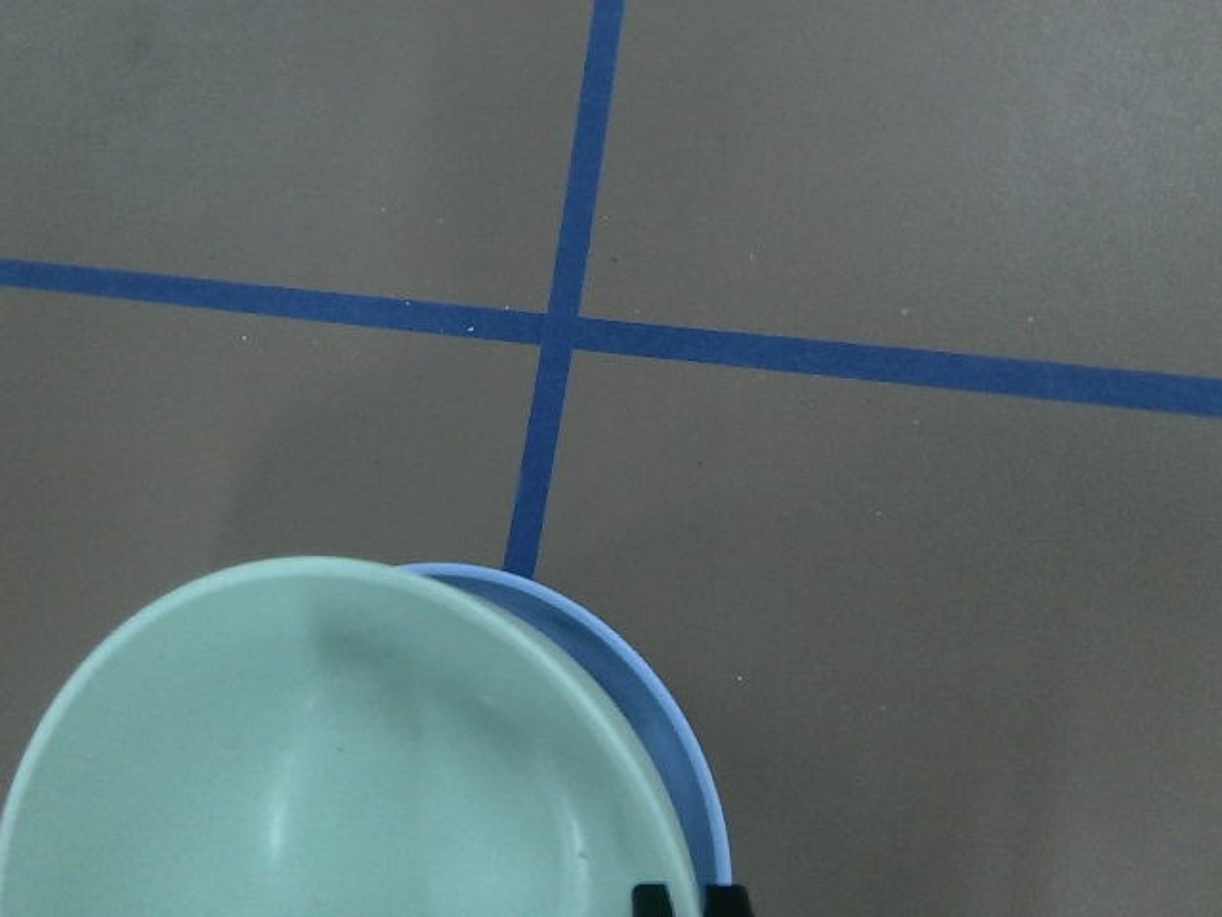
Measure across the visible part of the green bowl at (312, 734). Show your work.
True size ≈ 12.4 cm
Opposite edges: (33, 737), (636, 737)
Size in the image = 636 − 33 = 603 px
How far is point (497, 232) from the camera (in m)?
0.28
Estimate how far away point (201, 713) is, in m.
0.20
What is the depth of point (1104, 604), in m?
0.23
